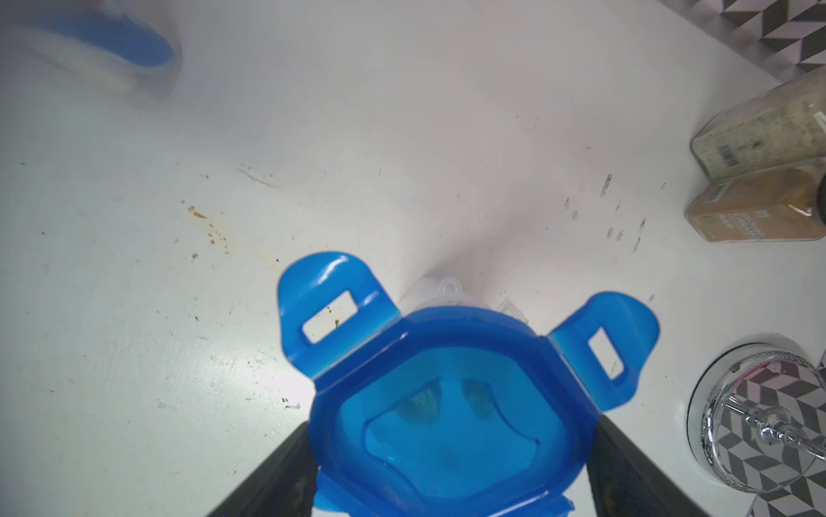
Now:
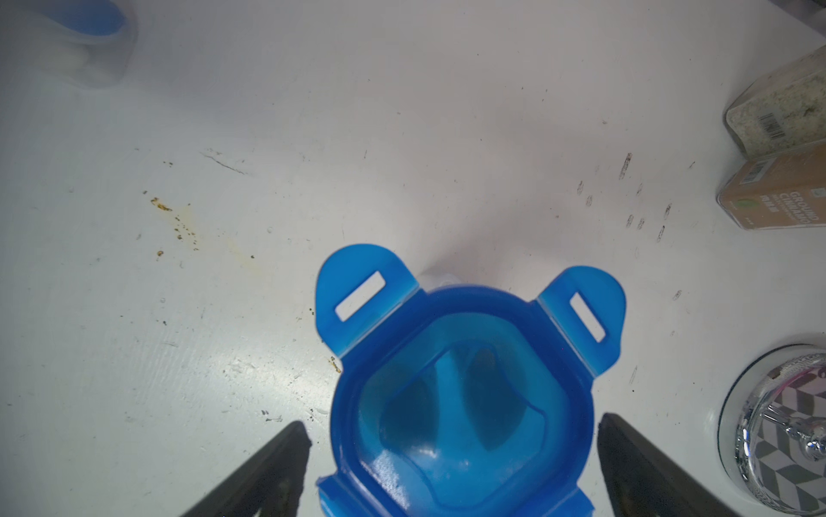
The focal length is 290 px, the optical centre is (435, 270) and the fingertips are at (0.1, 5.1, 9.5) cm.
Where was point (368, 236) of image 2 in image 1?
[380, 243]
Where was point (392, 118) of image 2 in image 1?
[403, 141]
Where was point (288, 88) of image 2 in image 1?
[313, 113]
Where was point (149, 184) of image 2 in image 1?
[186, 194]
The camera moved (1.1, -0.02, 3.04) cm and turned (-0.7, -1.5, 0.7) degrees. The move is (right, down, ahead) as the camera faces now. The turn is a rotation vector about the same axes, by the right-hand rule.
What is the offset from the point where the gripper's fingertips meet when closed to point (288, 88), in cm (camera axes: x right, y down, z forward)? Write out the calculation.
Match in image 1: (313, 113)
Lens distortion: small
Corrected for the turn = (313, 113) rotated by (0.7, 1.5, -0.7) degrees = (319, 112)
Disparity in x = 319 − 288 = 31 px
Pixels from centre = 319 − 435 = -116 px
Depth = (focal length × move right − pixels from centre × move ahead) ÷ disparity = (290 × 1.1 − (-116) × 3.04) ÷ 31 = (319 − (-352.64)) ÷ 31 = 671.64 ÷ 31 = 21.7 cm
Right of the camera ≈ -11.1 cm
Down from the camera ≈ -12.9 cm
Offset = (right, down, depth) − fingertips = (-11.1, -12.9, 21.7) − (0.1, 5.1, 9.5) = (-11.2, -18.0, 12.2) cm
Between the fingers? no
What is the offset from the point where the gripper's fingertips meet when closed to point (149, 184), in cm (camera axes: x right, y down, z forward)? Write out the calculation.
Match in image 1: (186, 194)
Lens distortion: small
Corrected for the turn = (186, 194) rotated by (0.7, 1.5, -0.7) degrees = (197, 195)
Disparity in x = 197 − 149 = 48 px
Pixels from centre = 197 − 435 = -238 px
Depth = (focal length × move right − pixels from centre × move ahead) ÷ disparity = (290 × 1.1 − (-238) × 3.04) ÷ 48 = (319 − (-723.52)) ÷ 48 = 1042.52 ÷ 48 = 21.7 cm
Right of the camera ≈ -21.7 cm
Down from the camera ≈ -6.1 cm
Offset = (right, down, depth) − fingertips = (-21.7, -6.1, 21.7) − (0.1, 5.1, 9.5) = (-21.8, -11.2, 12.2) cm
Between the fingers? no
